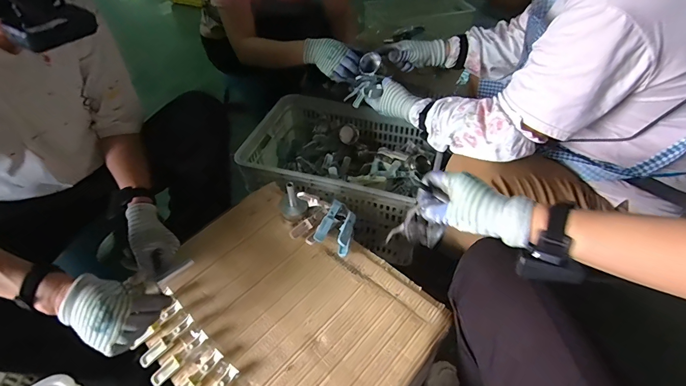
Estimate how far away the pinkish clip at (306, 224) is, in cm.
76.6
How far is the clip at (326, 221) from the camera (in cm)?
75.1
